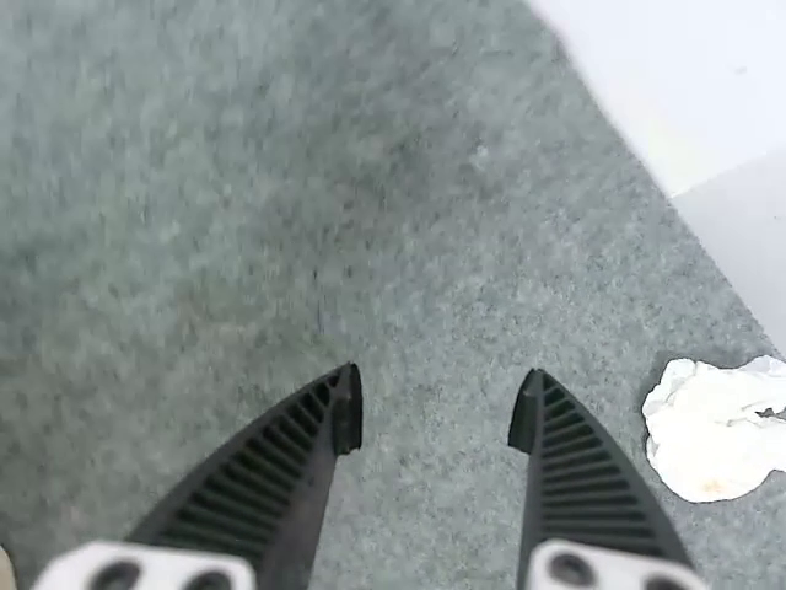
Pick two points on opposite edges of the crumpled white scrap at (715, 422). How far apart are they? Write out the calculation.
Physical size ≈ 6.3 cm
Edge pixels: (713, 366), (718, 499)
Size in pixels = √((718 - 713)² + (499 - 366)²) = 133 px
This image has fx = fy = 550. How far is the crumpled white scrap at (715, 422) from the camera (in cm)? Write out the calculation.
Distance = focal length × physical size / size in pixels = 550 × 6.3 / 133 = 26.1 cm
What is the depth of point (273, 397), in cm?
23.5
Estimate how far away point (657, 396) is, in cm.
26.8
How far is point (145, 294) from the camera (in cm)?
22.9
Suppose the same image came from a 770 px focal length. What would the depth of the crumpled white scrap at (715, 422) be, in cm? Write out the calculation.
Distance = focal length × physical size / size in pixels = 770 × 6.3 / 133 = 36.5 cm
